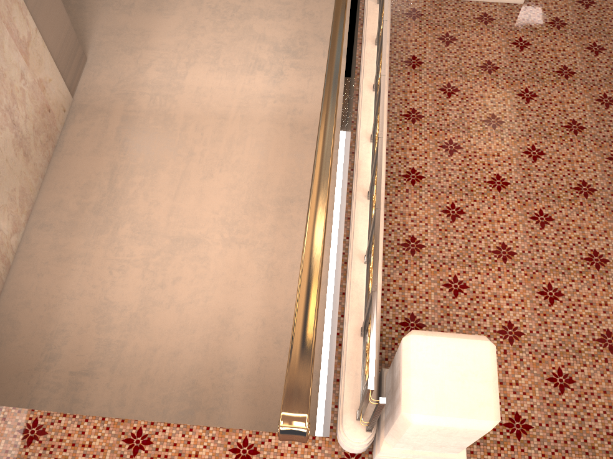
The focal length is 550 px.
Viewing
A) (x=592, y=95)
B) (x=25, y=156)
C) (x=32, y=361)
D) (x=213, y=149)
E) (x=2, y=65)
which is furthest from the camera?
(x=213, y=149)

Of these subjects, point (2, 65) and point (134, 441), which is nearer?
point (134, 441)

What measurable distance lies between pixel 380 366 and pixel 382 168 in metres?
1.22

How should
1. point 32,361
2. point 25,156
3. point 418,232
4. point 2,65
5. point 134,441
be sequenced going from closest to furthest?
point 134,441, point 418,232, point 32,361, point 2,65, point 25,156

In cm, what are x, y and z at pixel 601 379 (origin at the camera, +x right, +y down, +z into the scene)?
(165, 84, 298)

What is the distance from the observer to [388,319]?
3173 millimetres

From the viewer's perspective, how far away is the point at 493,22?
15.0ft

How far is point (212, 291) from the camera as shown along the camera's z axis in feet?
21.6

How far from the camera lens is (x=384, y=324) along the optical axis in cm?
316

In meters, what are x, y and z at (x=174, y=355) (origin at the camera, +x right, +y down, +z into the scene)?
(-1.50, 1.43, 6.14)

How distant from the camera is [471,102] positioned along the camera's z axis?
4098 millimetres

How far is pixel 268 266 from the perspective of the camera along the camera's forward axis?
22.2 feet

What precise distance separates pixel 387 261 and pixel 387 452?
1211 millimetres

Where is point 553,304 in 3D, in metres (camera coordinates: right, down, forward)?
(1.47, 0.45, 3.23)

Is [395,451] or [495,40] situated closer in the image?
[395,451]

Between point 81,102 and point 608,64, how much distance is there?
680cm

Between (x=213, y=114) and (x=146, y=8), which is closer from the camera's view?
(x=213, y=114)

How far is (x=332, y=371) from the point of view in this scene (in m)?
3.27

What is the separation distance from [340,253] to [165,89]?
535 cm

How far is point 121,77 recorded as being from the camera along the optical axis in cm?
850

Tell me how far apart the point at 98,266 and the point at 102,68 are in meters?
3.43

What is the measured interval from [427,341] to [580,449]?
50.3 inches

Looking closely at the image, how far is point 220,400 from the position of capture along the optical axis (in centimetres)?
585
